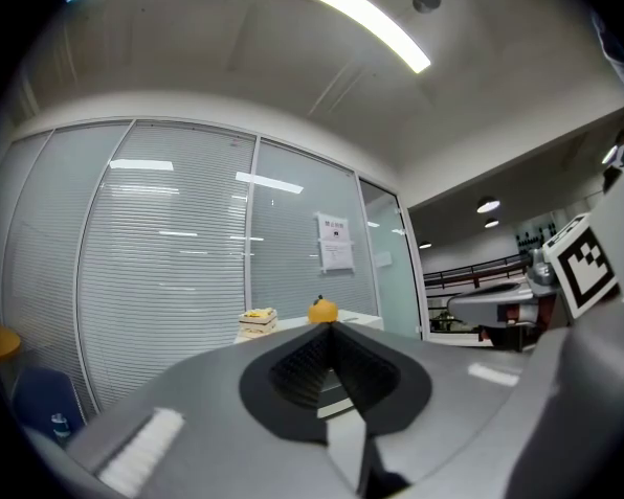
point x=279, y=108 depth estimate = 133.1 centimeters.
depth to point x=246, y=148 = 106.6 centimeters.
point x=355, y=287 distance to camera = 125.9 centimeters.
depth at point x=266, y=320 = 36.1 centimeters.
